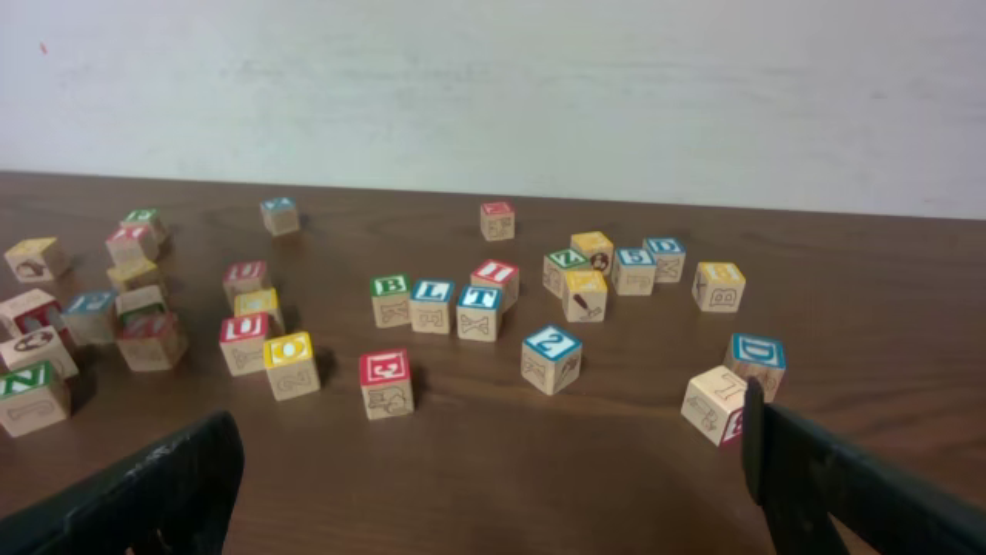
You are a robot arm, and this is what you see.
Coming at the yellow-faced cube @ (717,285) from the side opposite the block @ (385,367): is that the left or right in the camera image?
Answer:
right
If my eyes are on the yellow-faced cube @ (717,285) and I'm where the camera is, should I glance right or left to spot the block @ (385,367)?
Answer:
left
